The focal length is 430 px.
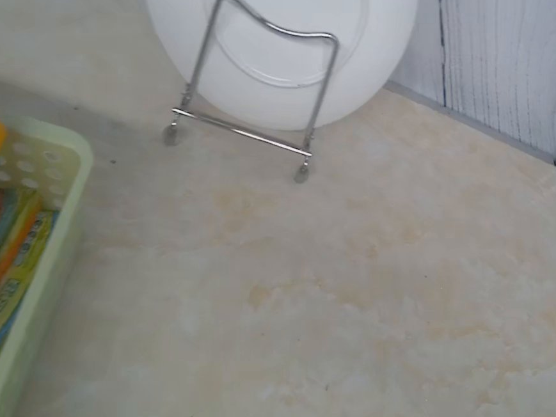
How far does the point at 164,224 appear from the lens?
349mm

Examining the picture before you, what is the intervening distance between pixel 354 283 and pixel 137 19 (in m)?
0.308

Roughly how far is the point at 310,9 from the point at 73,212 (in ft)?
0.628

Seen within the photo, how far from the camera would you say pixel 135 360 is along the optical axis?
30.3cm

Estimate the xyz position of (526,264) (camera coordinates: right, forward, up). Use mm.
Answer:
(273, 432, -58)

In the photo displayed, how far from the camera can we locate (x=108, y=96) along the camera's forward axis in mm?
387

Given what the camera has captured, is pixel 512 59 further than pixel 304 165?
Yes

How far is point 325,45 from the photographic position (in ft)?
1.021

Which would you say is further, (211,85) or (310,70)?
(211,85)

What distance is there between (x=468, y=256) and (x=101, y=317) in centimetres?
32.6

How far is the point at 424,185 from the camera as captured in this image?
17.35 inches

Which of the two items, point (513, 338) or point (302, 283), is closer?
point (302, 283)

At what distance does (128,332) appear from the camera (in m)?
0.310

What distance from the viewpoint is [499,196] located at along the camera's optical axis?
469 millimetres

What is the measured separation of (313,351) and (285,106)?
0.590ft

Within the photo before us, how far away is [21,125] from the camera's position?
0.867ft

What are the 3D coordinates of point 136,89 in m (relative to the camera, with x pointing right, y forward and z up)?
(-0.117, 0.397, 0.096)

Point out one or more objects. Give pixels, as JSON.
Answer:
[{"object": "basket", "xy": [41, 252]}, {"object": "wire rack", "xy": [278, 35]}]
